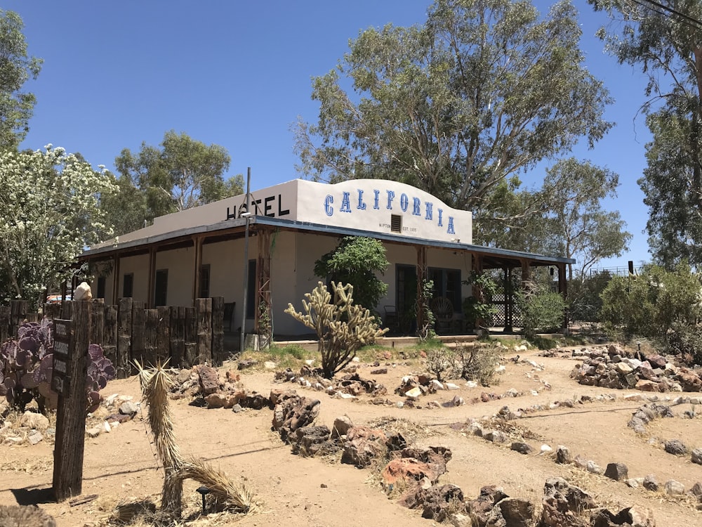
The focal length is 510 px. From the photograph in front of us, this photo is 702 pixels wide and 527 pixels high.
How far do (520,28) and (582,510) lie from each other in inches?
1127

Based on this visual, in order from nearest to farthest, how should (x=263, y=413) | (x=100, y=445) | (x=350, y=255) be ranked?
1. (x=100, y=445)
2. (x=263, y=413)
3. (x=350, y=255)

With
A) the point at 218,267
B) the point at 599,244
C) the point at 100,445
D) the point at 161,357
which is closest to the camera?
the point at 100,445

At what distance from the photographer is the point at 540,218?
32.0m

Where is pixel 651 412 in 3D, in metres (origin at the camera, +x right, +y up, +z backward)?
(3.91, -1.94, -6.69)

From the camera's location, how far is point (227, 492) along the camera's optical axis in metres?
3.67

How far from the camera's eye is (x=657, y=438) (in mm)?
5777

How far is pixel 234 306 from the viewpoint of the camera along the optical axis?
1557 cm

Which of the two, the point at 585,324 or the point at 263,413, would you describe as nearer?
the point at 263,413

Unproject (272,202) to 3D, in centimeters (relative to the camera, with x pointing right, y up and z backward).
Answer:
(-239, 183, -1554)

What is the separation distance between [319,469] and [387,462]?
24.0 inches

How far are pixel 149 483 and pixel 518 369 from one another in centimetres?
892

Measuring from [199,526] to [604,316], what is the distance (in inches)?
587

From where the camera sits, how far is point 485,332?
16609 mm

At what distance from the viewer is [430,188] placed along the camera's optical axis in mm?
29641

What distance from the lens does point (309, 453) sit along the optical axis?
496 cm

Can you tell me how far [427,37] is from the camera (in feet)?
92.8

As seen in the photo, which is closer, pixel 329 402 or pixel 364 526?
pixel 364 526

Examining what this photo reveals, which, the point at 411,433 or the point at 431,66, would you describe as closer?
the point at 411,433

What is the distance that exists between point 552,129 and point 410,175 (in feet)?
27.4

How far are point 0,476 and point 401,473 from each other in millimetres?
3412

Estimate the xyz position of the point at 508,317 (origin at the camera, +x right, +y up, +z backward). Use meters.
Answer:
(6.13, -2.12, -20.02)

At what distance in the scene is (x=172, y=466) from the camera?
357 cm
